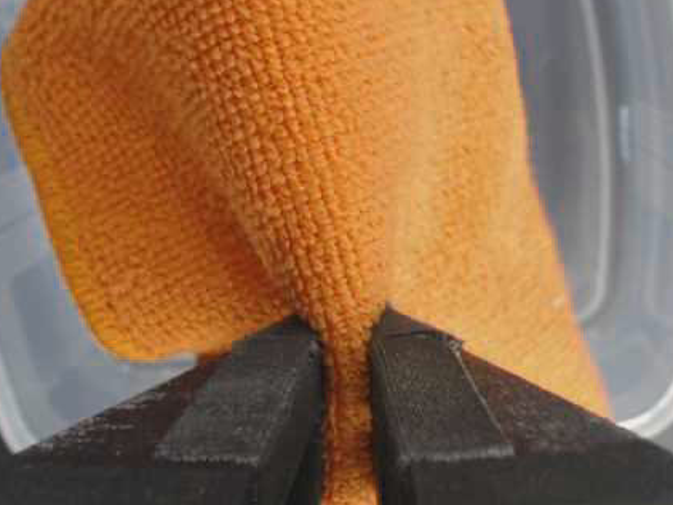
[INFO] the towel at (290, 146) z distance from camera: 14.5cm.
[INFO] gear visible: No.
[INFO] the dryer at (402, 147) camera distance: No dryer visible.
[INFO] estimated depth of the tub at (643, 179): 33.7cm.
